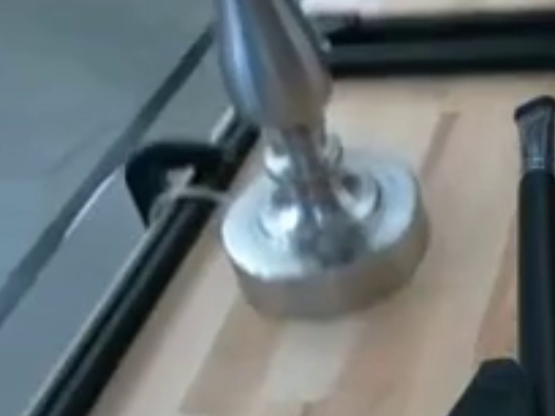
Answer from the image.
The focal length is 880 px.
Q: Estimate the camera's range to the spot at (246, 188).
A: Approximately 64.8 cm.
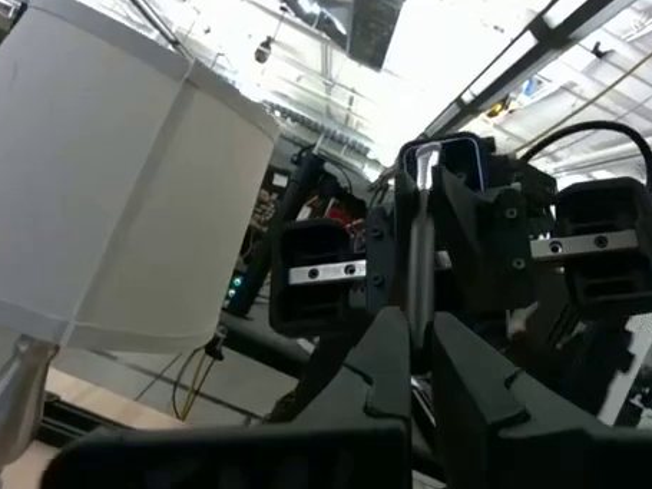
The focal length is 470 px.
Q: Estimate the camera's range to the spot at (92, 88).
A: Approximately 31.8 cm.
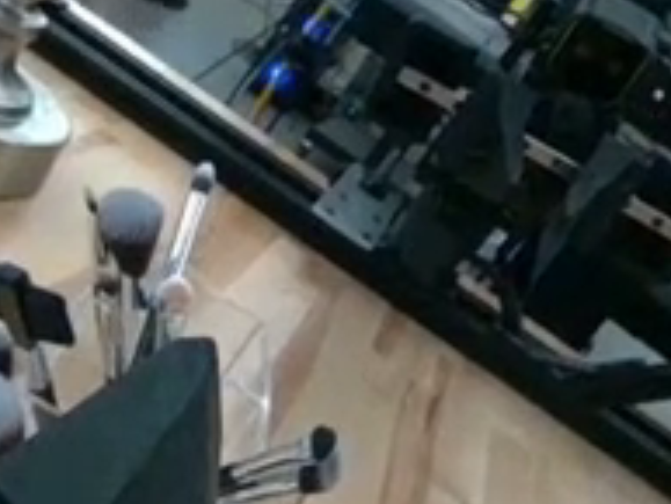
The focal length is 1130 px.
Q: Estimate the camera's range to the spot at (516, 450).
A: Approximately 52.3 cm.
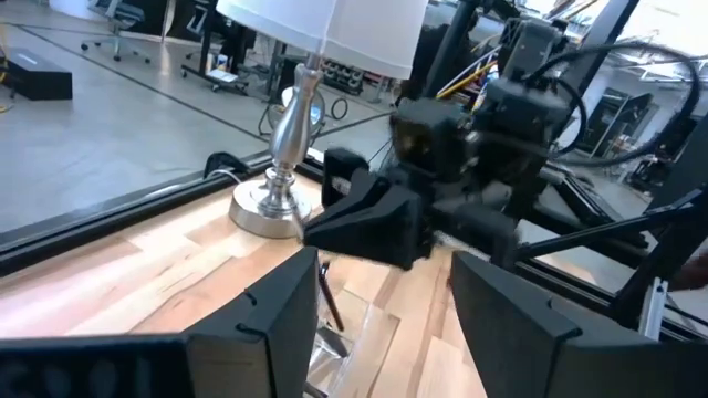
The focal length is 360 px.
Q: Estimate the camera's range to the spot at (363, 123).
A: Approximately 460.9 cm.
